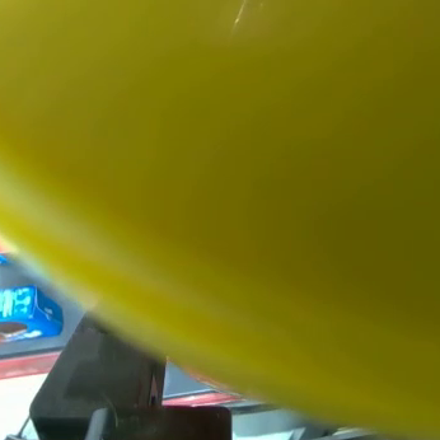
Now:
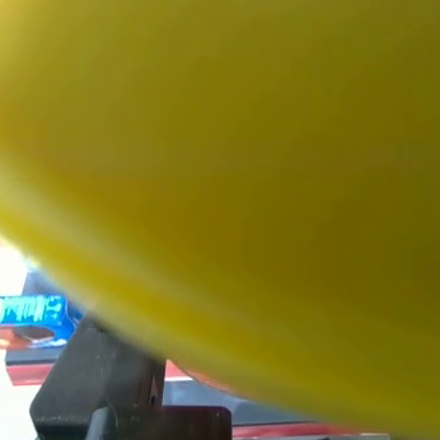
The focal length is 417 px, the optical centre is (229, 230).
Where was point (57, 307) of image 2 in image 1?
[26, 300]
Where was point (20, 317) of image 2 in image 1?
out of view
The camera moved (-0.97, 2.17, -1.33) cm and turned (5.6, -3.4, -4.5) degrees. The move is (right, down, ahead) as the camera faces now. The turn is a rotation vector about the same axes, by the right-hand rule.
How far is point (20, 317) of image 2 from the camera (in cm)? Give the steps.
In image 1: out of view, so can't triangulate
Depth by eye: about 53.7 cm
